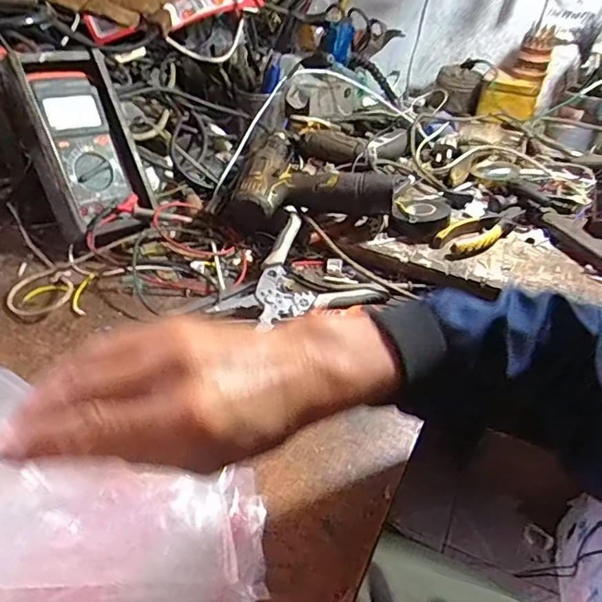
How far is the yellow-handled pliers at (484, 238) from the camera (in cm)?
67.4
